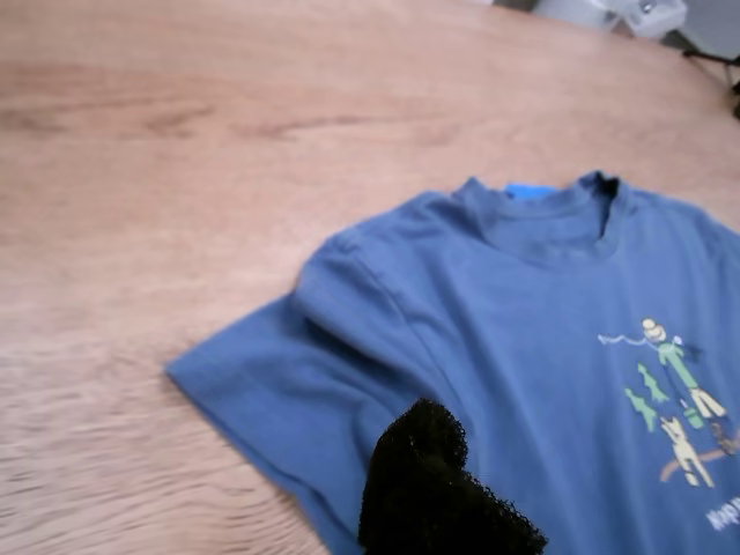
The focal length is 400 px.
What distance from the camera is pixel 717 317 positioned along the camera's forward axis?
0.335 m

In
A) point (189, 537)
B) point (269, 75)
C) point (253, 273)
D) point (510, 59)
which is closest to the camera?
point (189, 537)

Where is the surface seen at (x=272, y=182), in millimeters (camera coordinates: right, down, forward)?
(-66, -62, 264)

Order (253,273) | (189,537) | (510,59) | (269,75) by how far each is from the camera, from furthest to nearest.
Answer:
(510,59) > (269,75) > (253,273) > (189,537)

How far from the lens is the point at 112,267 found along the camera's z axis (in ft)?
0.672

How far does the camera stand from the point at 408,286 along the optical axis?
9.57 inches

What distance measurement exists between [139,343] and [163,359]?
0.014 m

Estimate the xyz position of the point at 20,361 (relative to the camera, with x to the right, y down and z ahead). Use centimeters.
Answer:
(-15.3, 3.8, 17.2)

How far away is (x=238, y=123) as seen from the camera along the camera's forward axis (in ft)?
0.918

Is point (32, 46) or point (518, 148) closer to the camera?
point (32, 46)

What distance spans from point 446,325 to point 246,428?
12.4 centimetres

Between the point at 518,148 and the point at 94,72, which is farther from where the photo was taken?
the point at 518,148

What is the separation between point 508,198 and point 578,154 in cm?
13.4

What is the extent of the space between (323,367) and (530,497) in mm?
125

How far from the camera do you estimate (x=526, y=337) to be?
261 mm

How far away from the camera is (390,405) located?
0.203m

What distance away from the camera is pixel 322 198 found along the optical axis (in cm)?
27.0

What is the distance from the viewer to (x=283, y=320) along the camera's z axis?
21.1cm

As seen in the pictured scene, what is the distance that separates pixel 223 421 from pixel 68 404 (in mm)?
64

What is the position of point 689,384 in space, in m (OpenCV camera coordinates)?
(0.227, 0.078, 0.284)

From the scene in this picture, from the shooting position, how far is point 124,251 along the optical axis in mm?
211

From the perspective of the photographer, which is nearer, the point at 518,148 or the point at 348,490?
the point at 348,490

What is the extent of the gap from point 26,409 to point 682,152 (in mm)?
631
